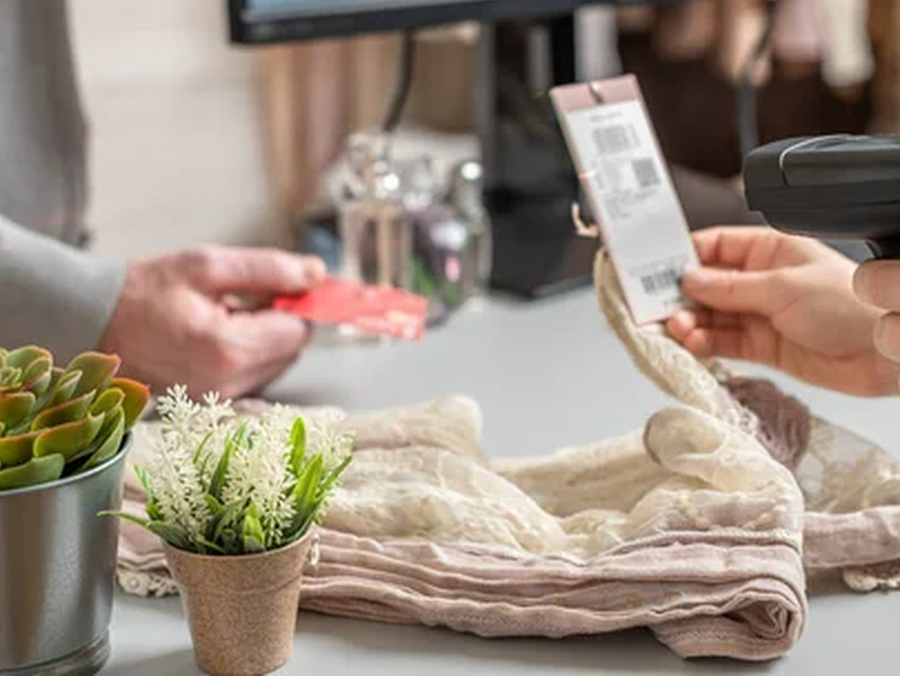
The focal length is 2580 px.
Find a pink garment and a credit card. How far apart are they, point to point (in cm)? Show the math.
Pink garment: pixel (612, 519), depth ≈ 107.0 cm
Credit card: pixel (361, 307), depth ≈ 126.7 cm
Gap in the image plane ≈ 14.5 cm
Depth gap = 126.7 − 107.0 = 19.7 cm
Distance = √(gap in the image plane² + depth gap²) = √(14.5² + 19.7²) = 24.5 cm
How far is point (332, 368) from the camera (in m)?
1.32
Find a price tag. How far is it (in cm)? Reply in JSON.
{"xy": [630, 192], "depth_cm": 118.5}
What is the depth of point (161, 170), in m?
1.64
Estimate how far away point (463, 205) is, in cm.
143.8
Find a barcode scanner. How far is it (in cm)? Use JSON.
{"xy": [898, 230], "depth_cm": 99.5}
